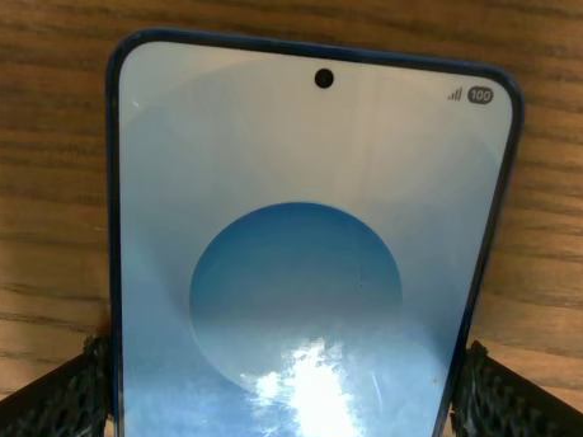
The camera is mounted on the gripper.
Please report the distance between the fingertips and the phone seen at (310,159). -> 51 millimeters.
